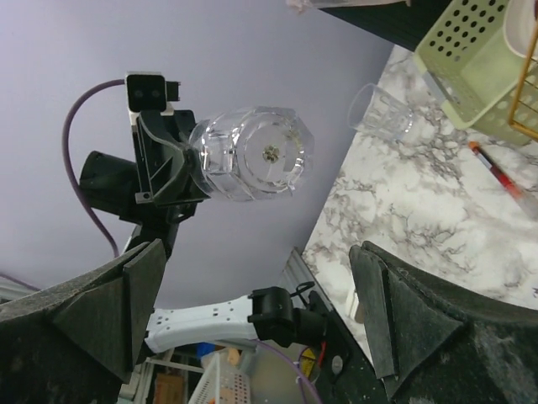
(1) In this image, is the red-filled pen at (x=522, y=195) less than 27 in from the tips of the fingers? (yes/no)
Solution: Yes
